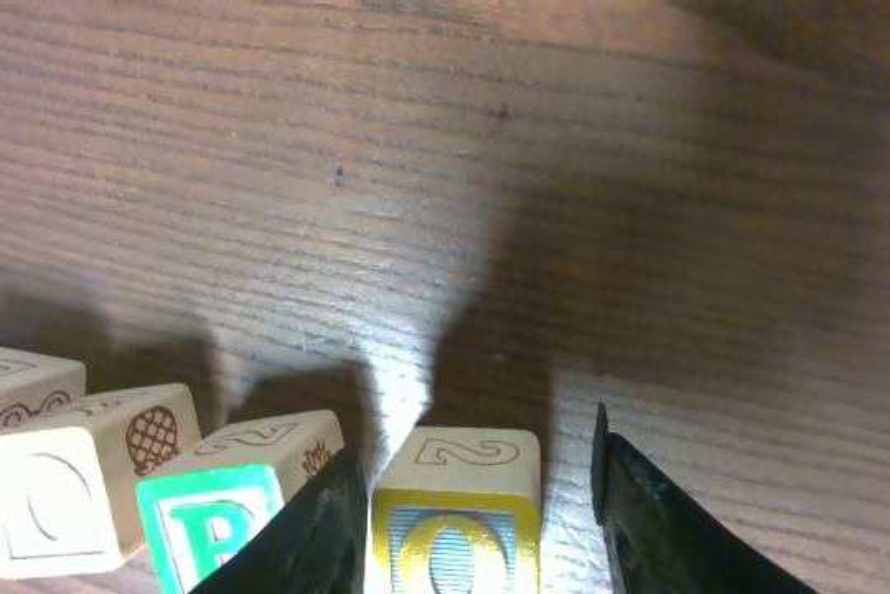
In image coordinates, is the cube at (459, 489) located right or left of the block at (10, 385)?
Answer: right
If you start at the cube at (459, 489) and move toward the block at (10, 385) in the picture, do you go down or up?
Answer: up
